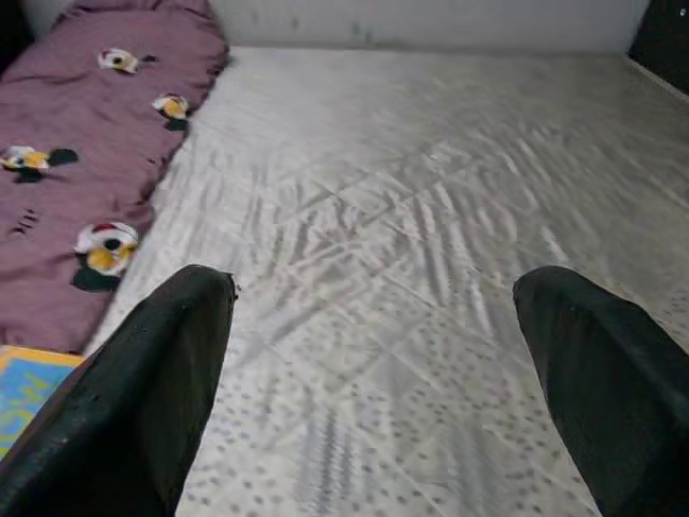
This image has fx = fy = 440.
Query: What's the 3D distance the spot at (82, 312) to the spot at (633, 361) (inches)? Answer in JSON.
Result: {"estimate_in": 23.6}
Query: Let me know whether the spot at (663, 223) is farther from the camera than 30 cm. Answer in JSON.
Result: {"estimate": true}
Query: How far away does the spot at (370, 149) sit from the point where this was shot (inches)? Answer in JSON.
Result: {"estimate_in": 34.7}
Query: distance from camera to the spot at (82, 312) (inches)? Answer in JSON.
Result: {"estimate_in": 21.2}
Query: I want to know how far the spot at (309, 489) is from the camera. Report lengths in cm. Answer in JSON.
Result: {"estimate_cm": 40.7}
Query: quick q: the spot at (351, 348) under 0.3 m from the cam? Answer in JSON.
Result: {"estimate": false}
